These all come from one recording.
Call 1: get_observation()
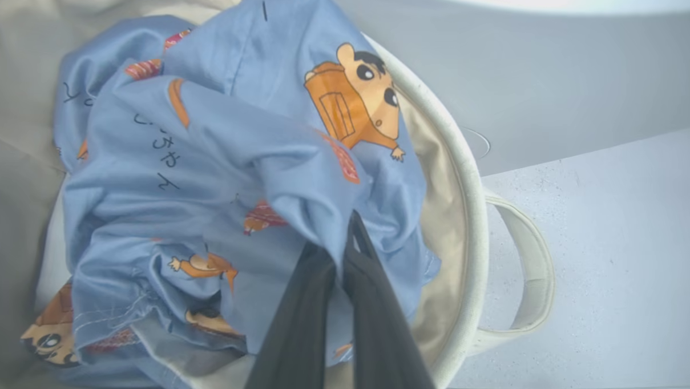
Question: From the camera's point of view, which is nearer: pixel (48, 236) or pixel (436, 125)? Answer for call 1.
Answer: Pixel (436, 125)

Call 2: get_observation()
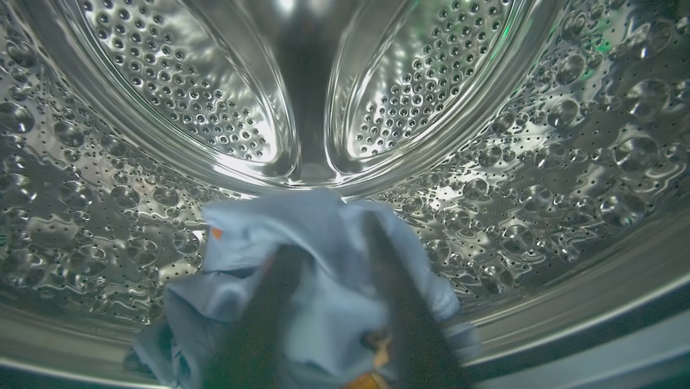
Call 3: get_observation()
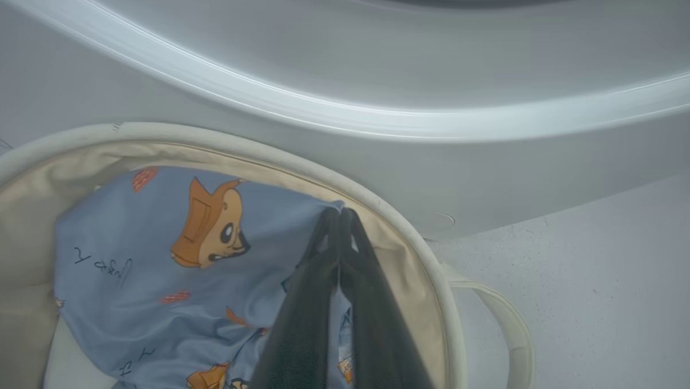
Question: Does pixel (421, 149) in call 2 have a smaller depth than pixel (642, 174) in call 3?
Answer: No

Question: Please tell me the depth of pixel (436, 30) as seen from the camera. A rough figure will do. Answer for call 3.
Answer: 13 cm

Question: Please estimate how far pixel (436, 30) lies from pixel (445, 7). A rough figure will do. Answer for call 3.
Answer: 1 cm

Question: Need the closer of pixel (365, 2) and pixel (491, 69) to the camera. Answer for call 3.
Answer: Pixel (365, 2)

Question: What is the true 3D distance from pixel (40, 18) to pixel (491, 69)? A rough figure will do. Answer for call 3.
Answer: 22 cm

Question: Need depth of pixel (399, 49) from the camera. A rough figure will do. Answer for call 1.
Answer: 19 cm

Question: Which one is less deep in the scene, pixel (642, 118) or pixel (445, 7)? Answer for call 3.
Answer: Pixel (445, 7)

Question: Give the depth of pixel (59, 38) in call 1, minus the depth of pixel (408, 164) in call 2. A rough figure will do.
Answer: -17 cm

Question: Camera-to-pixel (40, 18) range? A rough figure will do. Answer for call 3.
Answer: 11 cm

